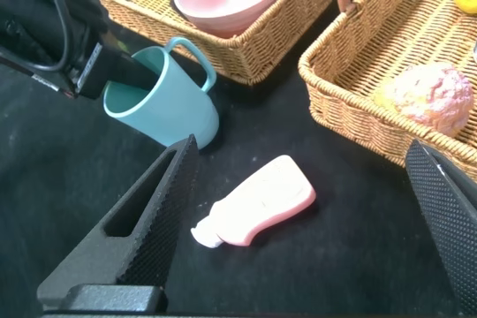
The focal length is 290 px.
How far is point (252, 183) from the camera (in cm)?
26.6
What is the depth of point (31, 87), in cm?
49.3
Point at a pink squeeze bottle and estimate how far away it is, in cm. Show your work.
Position in the image: (261, 202)
Edge pixels: (200, 243), (304, 174)
Span in the image = sqrt((304 - 200)^2 + (243 - 174)^2) = 125 px
True span ≈ 11.3 cm
Distance = focal length * true span / span in the image = 290 * 11.3 / 125 = 26.2 cm
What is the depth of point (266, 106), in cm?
34.1
